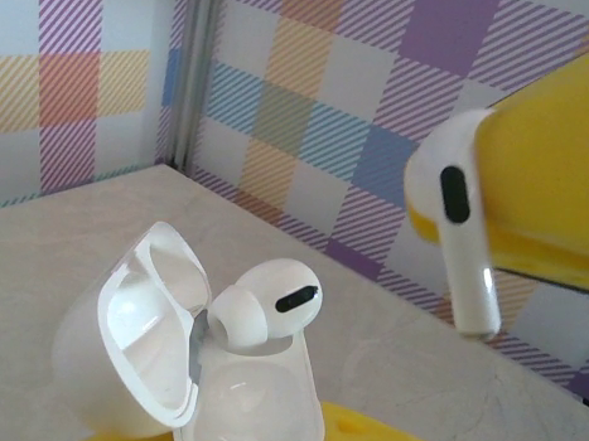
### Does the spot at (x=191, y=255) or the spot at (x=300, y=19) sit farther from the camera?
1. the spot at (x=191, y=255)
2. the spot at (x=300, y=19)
2. the spot at (x=300, y=19)

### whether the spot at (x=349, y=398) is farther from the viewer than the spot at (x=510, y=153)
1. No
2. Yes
2. Yes

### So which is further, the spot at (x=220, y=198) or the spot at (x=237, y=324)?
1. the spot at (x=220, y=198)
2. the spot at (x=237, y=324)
1. the spot at (x=220, y=198)

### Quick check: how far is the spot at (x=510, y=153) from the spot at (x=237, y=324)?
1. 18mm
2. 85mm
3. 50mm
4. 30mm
3. 50mm

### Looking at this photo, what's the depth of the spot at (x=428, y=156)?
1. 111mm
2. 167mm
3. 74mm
3. 74mm

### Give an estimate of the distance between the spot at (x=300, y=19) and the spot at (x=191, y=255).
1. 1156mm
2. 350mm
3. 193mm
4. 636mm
4. 636mm

